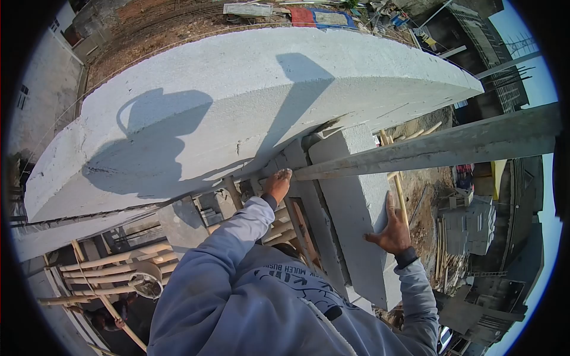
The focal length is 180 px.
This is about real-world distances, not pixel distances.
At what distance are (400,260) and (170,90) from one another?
0.505 m

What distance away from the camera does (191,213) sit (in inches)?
39.84

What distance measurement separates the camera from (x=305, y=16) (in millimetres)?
2883

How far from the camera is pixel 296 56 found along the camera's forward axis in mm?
190

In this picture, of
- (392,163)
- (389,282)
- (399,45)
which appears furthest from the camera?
(389,282)

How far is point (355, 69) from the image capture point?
0.696 ft

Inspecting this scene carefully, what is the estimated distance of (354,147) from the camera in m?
0.402

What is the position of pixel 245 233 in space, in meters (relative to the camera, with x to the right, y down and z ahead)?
(-0.086, 0.115, 0.358)

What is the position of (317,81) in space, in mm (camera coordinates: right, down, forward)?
(37, -117, 200)

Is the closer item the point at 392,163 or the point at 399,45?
the point at 392,163

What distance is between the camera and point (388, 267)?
407mm

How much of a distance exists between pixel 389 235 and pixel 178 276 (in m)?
0.429

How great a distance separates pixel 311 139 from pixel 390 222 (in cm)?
36.4

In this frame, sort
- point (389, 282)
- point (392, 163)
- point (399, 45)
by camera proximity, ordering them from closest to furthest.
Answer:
point (392, 163)
point (399, 45)
point (389, 282)

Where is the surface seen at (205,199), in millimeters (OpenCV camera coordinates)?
(-1190, 326, 2455)

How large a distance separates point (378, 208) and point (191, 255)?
42.3cm

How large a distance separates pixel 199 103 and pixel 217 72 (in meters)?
0.041

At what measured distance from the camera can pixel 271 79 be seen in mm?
180

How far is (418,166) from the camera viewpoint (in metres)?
0.180

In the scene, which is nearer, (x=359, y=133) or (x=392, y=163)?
(x=392, y=163)

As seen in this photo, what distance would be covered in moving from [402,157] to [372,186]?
224 mm

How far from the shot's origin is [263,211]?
1.322 feet
